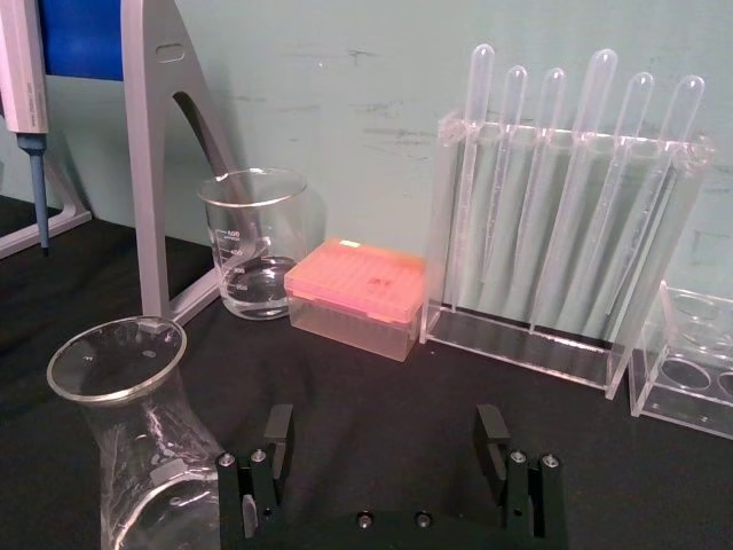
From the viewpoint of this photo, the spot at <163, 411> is 16.2 cm away.
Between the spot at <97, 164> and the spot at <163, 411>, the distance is 51.0 cm.
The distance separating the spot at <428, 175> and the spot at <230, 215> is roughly 16.9 cm.
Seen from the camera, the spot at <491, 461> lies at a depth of 14.2 cm.
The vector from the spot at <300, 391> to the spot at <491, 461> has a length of 22.2 cm.
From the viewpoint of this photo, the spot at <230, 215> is 36.2 cm away.
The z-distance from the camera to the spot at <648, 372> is 31.3 cm.
